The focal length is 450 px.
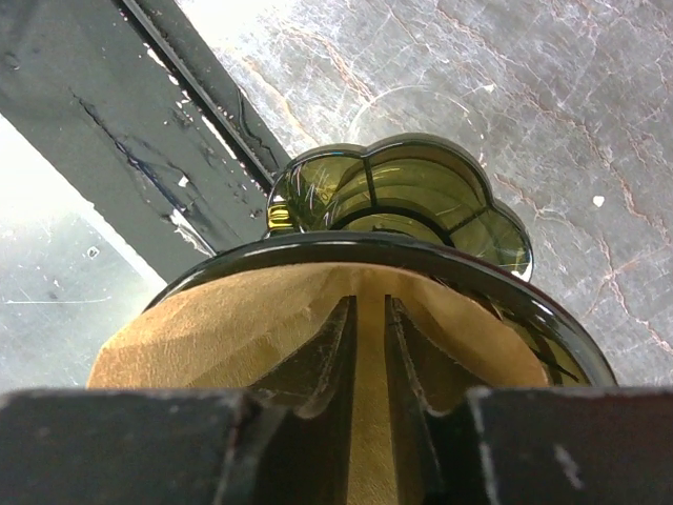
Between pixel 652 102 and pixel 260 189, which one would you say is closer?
pixel 652 102

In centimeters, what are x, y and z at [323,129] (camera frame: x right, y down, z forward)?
(-0.7, -7.5, 27.9)

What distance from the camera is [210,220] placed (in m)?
0.32

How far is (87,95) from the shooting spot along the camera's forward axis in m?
0.29

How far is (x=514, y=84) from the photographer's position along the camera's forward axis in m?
0.24

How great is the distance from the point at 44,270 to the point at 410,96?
31.4cm

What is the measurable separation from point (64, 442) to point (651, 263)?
33.2cm

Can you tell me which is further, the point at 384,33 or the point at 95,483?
the point at 384,33

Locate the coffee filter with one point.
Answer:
(216,337)

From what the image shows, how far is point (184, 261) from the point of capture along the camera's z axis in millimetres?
343

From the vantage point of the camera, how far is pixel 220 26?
263 mm

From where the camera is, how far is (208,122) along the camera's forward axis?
0.958ft

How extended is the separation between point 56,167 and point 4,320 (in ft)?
0.56

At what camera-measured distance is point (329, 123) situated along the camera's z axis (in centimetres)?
27.7

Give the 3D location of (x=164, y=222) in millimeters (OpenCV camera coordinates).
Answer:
(-120, -21, 330)

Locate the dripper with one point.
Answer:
[521, 300]

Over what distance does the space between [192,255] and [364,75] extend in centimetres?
17.7

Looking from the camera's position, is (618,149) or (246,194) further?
(246,194)

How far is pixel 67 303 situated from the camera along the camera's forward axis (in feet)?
1.27
